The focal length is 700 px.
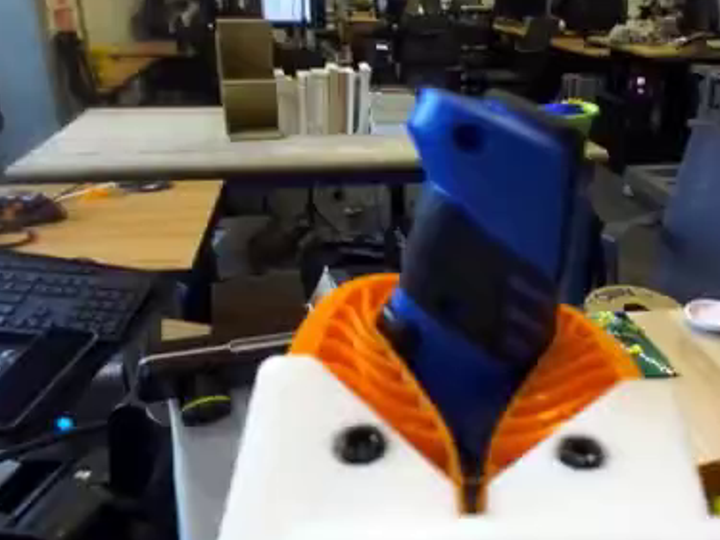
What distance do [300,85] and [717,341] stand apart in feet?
4.219

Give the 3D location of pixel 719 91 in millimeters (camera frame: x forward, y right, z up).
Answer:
(2835, 1539, 770)

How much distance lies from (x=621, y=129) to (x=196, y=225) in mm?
3063

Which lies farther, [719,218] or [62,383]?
[719,218]

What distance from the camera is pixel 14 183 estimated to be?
165.8cm

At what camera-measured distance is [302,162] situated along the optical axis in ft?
5.475

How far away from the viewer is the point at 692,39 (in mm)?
3576

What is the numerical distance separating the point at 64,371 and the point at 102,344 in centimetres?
5.5

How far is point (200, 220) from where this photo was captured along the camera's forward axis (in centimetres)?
137.5

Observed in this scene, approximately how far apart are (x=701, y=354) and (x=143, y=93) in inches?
130.68

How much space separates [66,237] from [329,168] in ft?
1.942

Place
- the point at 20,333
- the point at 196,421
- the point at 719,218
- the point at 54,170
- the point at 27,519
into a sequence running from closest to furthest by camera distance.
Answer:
the point at 196,421, the point at 27,519, the point at 20,333, the point at 719,218, the point at 54,170

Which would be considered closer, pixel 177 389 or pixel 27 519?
pixel 177 389

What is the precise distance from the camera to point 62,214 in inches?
55.29

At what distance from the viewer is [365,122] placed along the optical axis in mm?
1909

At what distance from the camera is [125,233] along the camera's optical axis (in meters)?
1.323

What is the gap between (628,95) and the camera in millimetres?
3761

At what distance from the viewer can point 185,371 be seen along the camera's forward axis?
0.297 metres

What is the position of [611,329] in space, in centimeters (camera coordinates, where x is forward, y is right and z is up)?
(88.2, 32.7, -7.8)

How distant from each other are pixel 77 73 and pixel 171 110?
105.7 cm

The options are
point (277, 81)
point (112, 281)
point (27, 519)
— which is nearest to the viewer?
point (27, 519)

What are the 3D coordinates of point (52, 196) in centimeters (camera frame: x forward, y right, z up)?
(151.9, -61.5, 14.9)

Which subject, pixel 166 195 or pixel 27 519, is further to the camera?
pixel 166 195
